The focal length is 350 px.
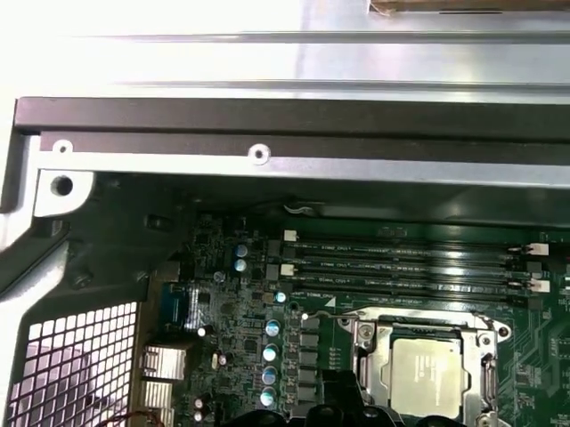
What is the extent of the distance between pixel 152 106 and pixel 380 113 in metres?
0.054

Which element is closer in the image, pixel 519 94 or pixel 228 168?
pixel 228 168

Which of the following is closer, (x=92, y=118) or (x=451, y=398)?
(x=92, y=118)

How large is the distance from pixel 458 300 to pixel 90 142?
210mm

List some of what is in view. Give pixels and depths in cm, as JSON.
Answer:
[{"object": "cpu cover", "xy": [378, 365], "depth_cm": 20.3}]

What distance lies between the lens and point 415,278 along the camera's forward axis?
8.50 inches

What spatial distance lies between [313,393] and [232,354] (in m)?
0.055

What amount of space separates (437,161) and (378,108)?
18 mm

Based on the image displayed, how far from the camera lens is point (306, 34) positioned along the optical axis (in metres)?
0.243

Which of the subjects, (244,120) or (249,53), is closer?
(244,120)

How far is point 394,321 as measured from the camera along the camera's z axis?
0.213 metres

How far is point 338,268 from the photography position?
22.0cm

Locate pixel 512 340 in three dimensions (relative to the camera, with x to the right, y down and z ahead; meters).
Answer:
(0.135, 0.072, 0.208)

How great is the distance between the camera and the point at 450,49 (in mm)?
237

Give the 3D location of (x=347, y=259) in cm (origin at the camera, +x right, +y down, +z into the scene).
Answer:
(3.9, 2.5, 22.0)

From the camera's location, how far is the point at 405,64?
23.8 centimetres

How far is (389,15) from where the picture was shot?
0.241 m

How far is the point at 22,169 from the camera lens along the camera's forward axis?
8.9 centimetres
